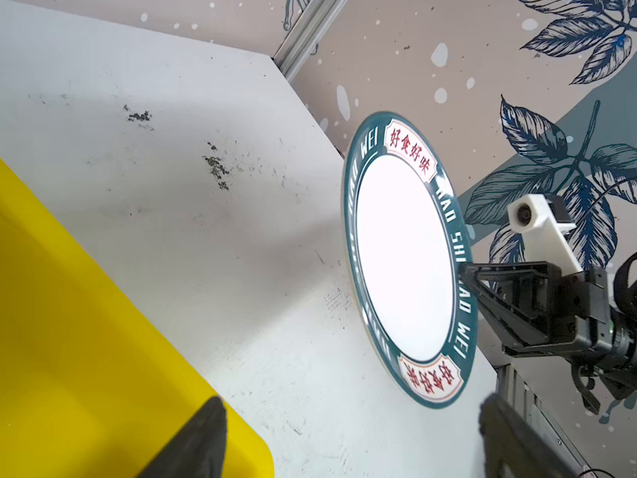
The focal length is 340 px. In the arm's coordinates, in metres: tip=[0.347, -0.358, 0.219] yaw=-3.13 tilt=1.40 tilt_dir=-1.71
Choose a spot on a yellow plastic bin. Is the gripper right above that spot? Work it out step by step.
Yellow plastic bin: pixel (35, 392)
Where the gripper would land: below the picture
Error right in the picture ≈ -0.074 m
Error up in the picture ≈ 0.053 m
Picture right, in the arm's axes = (cos(yaw), sin(yaw)) = (cos(-3.13), sin(-3.13)) = (-1.000, -0.012)
Picture up, in the arm's axes = (-sin(yaw), cos(yaw)) = (0.012, -1.000)
Move = error right × picture right + error up × picture up = -0.074 × (-1.000, -0.012) + 0.053 × (0.012, -1.000) = (0.075, -0.052) m
Goal = tip + move = (0.347, -0.358) + (0.075, -0.052) = (0.422, -0.410) m
Length of the move = √(0.075² + (-0.052)²) = 0.091 m
Lined up (within 0.02 m)? 0.091 ≥ 0.02, so no
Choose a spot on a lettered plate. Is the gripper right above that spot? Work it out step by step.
Lettered plate: pixel (409, 246)
Where the gripper would land: below the picture
Error right in the picture ≈ 0.080 m
Error up in the picture ≈ 0.136 m
Picture right, in the arm's axes = (cos(yaw), sin(yaw)) = (cos(-3.13), sin(-3.13)) = (-1.000, -0.012)
Picture up, in the arm's axes = (-sin(yaw), cos(yaw)) = (0.012, -1.000)
Move = error right × picture right + error up × picture up = 0.080 × (-1.000, -0.012) + 0.136 × (0.012, -1.000) = (-0.078, -0.137) m
Goal = tip + move = (0.347, -0.358) + (-0.078, -0.137) = (0.269, -0.495) m
Length of the move = √((-0.078)² + (-0.137)²) = 0.158 m
Lined up (within 0.02 m)? 0.158 ≥ 0.02, so no
